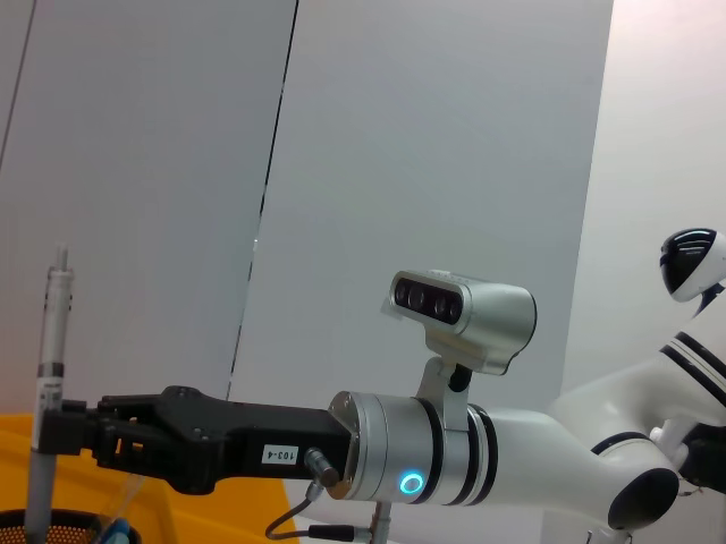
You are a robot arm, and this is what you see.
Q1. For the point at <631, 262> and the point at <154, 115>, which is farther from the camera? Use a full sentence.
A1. As for the point at <631, 262> and the point at <154, 115>, the farther away is the point at <631, 262>.

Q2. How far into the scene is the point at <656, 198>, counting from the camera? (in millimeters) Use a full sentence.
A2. The point at <656, 198> has a depth from the camera of 2288 millimetres.

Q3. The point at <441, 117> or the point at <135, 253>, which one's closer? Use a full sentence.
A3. The point at <135, 253> and the point at <441, 117> differ in depth, and the closer of them is the point at <135, 253>.

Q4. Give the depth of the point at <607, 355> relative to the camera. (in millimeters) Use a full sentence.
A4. From the look of it, the point at <607, 355> is 2281 millimetres from the camera.

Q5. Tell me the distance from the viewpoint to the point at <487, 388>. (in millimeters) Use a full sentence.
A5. The depth of the point at <487, 388> is 802 millimetres.

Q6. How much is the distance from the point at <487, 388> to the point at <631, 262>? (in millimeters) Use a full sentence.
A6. Between the point at <487, 388> and the point at <631, 262>, the distance is 1676 millimetres.

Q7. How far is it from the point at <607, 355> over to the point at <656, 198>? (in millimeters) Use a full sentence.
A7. The point at <607, 355> and the point at <656, 198> are 539 millimetres apart.

